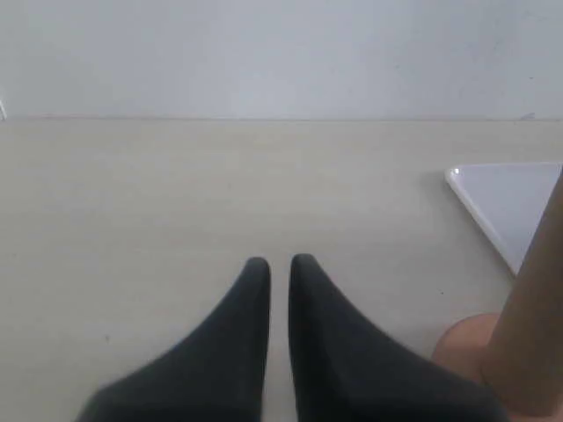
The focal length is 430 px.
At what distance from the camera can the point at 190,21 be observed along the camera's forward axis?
2.009 ft

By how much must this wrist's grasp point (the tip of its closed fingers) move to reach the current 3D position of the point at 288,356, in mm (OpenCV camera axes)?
(4, 90, 201)

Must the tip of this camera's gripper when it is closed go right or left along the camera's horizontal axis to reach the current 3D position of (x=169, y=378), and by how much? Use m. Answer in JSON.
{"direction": "left", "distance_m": 0.017}

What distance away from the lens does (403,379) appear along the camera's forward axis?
6.0 cm

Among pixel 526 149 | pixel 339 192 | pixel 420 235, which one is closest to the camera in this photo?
pixel 420 235

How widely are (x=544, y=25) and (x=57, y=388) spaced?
0.70m

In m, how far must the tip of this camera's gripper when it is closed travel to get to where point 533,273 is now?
0.16

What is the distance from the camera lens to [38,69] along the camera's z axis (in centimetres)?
66.1

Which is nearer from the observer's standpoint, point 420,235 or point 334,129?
point 420,235

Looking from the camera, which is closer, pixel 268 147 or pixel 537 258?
pixel 537 258

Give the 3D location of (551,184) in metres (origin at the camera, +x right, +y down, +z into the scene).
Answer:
(0.319, -0.009, 0.515)

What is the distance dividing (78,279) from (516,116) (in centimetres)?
64.5

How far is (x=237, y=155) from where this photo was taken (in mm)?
592

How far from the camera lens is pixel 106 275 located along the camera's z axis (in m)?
0.40

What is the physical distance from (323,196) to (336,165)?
0.254 ft

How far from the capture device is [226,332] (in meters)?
0.08

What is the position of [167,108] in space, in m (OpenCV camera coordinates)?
(-0.178, -0.132, 0.689)

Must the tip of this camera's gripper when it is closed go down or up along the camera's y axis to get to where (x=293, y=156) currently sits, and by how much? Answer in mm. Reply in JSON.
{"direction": "up", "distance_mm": 80}

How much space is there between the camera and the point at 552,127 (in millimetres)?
654

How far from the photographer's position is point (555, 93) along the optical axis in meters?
0.65

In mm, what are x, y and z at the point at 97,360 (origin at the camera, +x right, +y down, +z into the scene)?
(-134, 123, 320)

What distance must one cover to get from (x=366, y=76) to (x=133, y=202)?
0.38 meters

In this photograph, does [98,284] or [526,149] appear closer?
[98,284]

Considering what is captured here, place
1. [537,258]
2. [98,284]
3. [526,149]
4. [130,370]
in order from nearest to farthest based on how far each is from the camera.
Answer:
[537,258]
[130,370]
[98,284]
[526,149]

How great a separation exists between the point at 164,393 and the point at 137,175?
1.715ft

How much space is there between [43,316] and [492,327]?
13.61 inches

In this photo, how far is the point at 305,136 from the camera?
0.64m
